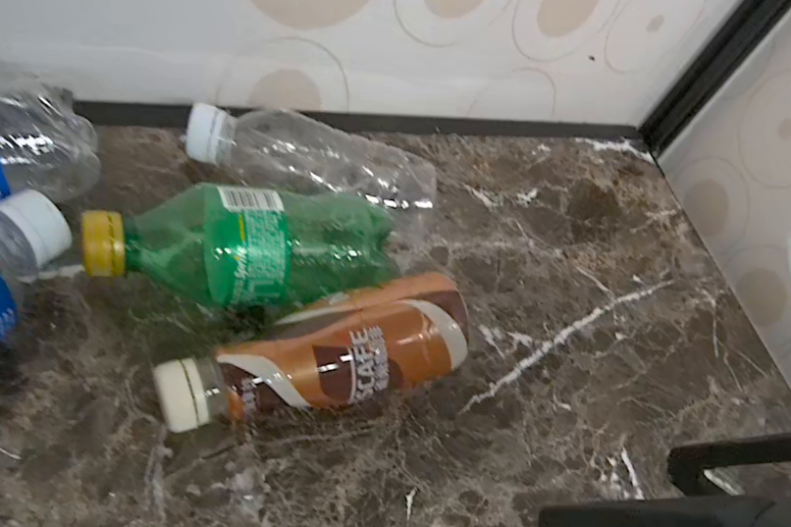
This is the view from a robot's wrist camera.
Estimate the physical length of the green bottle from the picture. 153 mm
